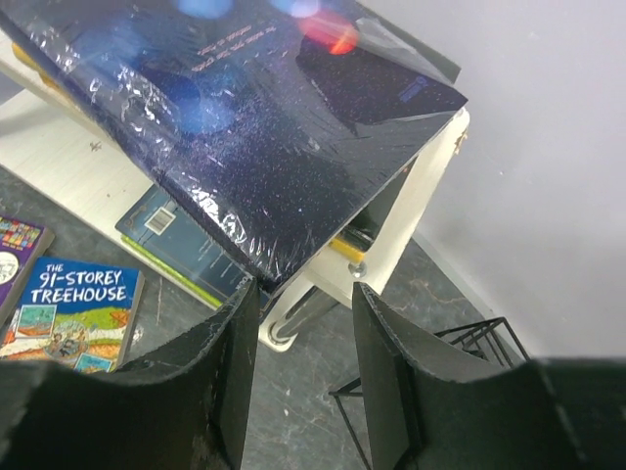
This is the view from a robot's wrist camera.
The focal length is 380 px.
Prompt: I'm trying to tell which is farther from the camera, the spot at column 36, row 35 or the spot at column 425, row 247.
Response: the spot at column 425, row 247

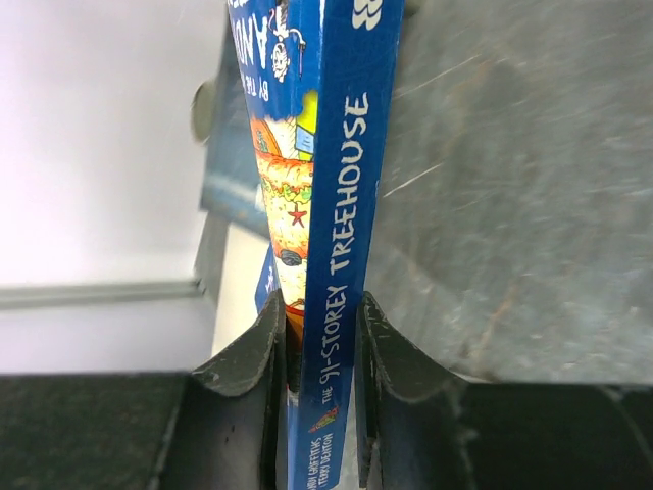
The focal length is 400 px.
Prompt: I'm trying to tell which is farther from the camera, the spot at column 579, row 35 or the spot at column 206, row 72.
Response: the spot at column 206, row 72

